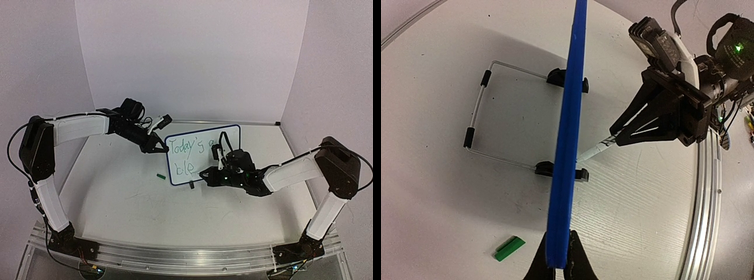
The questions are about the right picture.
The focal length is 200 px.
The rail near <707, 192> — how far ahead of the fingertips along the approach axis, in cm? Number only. 19.5
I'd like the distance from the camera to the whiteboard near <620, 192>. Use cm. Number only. 29.4
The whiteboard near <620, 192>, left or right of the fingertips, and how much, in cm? 8.9 to the right
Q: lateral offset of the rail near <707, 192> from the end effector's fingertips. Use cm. 31.5 to the right
